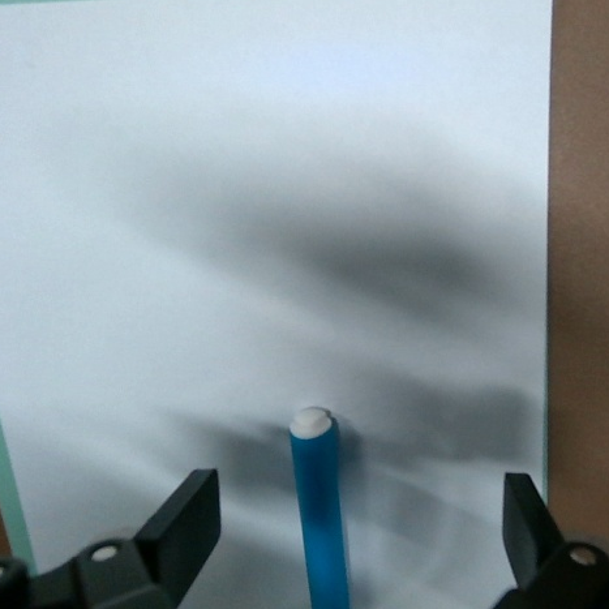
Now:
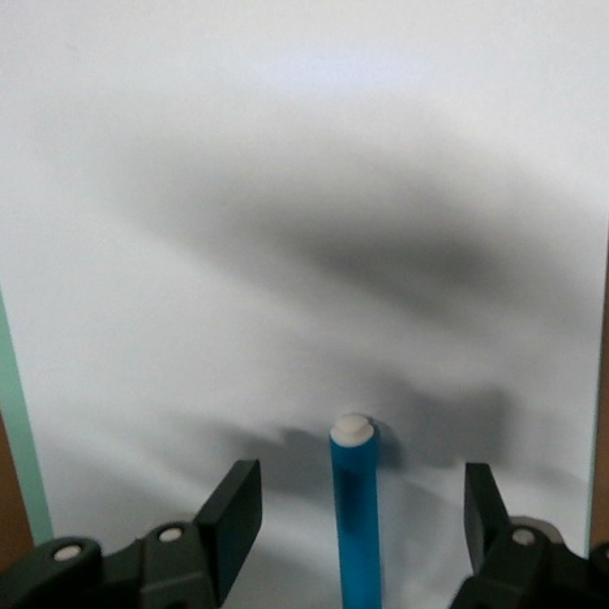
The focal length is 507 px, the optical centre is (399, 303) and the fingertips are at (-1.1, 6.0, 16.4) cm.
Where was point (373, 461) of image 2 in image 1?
[334, 452]
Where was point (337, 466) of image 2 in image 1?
[297, 458]
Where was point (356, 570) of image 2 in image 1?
[322, 554]
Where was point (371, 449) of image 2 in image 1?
[330, 440]
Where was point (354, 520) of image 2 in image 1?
[317, 510]
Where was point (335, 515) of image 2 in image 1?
[298, 505]
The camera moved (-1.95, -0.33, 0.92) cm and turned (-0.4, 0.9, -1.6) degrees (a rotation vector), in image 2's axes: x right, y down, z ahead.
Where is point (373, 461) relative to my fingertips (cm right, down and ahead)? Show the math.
Match in image 1: (334, 452)
Lens distortion: small
With the camera's turn undone = (334, 452) rotated by (0.4, -0.9, 1.6) degrees = (322, 447)
Disparity in x = 322 - 373 = -51 px
Pixels from centre = 322 - 399 = -77 px
Depth = (focal length · move right - pixels from centre · move ahead) / disparity = (507 · (-1.95) - (-77) · 0.92) / (-51) = (-988.65 - (-70.84)) / (-51) = -917.81 / (-51) = 18.0 cm
Right of the camera = (x - centre x) · depth / focal length = (373 - 399) · 18.0 / 507 = -0.9 cm
Down from the camera = (y - centre y) · depth / focal length = (461 - 303) · 18.0 / 507 = 5.6 cm
From the fingertips = (right, down, depth) - fingertips = (-0.9, 5.6, 18.0) - (-1.1, 6.0, 16.4) = (0.2, -0.4, 1.6) cm
Between the fingers? no
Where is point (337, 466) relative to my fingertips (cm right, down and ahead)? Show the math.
Match in image 1: (297, 458)
Lens distortion: small
With the camera's turn undone = (297, 458) rotated by (0.4, -0.9, 1.6) degrees = (285, 452)
Disparity in x = 285 - 337 = -52 px
Pixels from centre = 285 - 399 = -114 px
Depth = (focal length · move right - pixels from centre · move ahead) / disparity = (507 · (-1.95) - (-114) · 0.92) / (-52) = (-988.65 - (-104.88)) / (-52) = -883.77 / (-52) = 17.0 cm
Right of the camera = (x - centre x) · depth / focal length = (337 - 399) · 17.0 / 507 = -2.1 cm
Down from the camera = (y - centre y) · depth / focal length = (466 - 303) · 17.0 / 507 = 5.5 cm
From the fingertips = (right, down, depth) - fingertips = (-2.1, 5.5, 17.0) - (-1.1, 6.0, 16.4) = (-1.0, -0.5, 0.6) cm
Between the fingers? maybe
